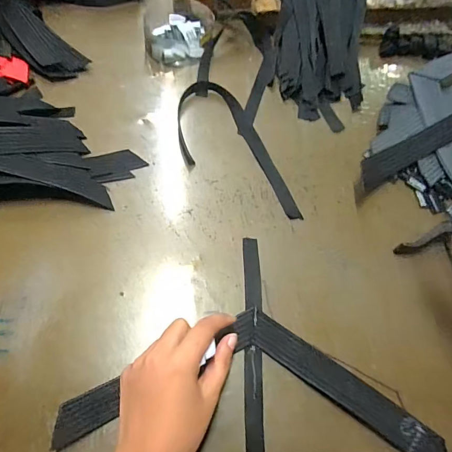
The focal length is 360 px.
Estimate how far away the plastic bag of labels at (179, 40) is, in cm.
51.7
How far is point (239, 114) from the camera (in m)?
0.445
